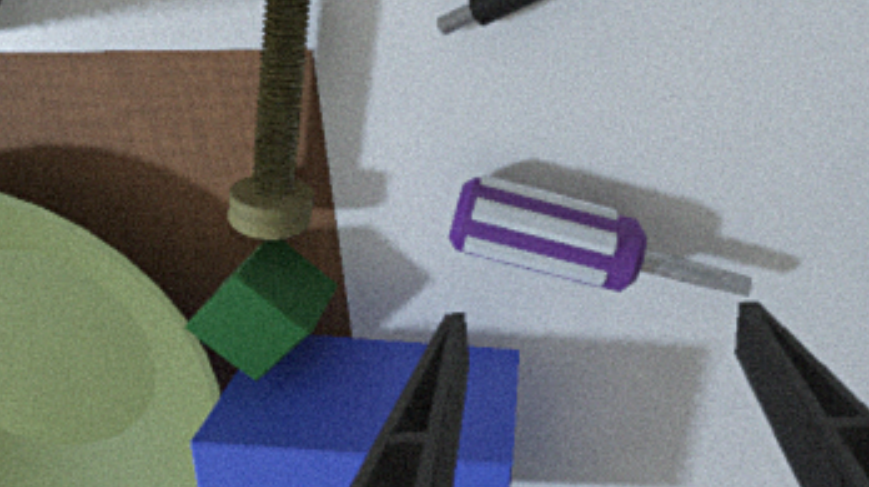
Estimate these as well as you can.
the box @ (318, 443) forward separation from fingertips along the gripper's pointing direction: 47 millimetres.
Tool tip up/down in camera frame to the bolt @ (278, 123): Up.
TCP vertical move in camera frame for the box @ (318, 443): Down.
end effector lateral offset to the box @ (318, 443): 70 millimetres to the left.
